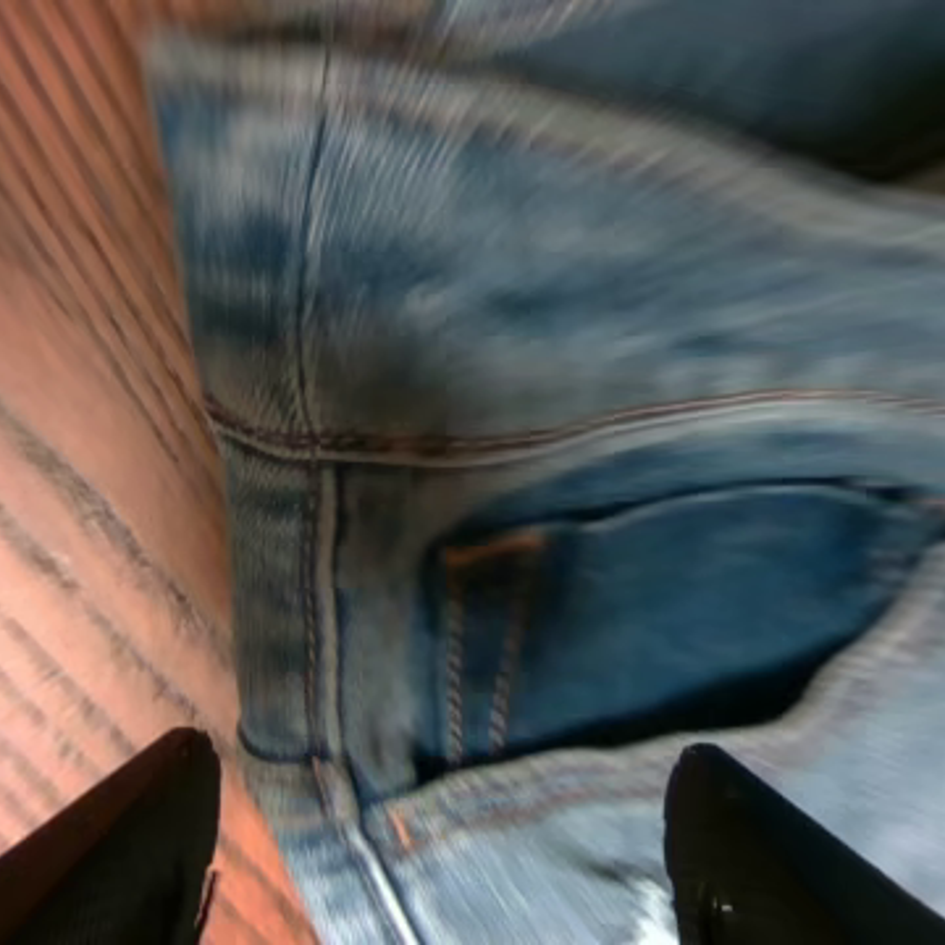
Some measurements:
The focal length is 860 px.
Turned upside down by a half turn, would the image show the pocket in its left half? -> yes
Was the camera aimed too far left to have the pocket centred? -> yes
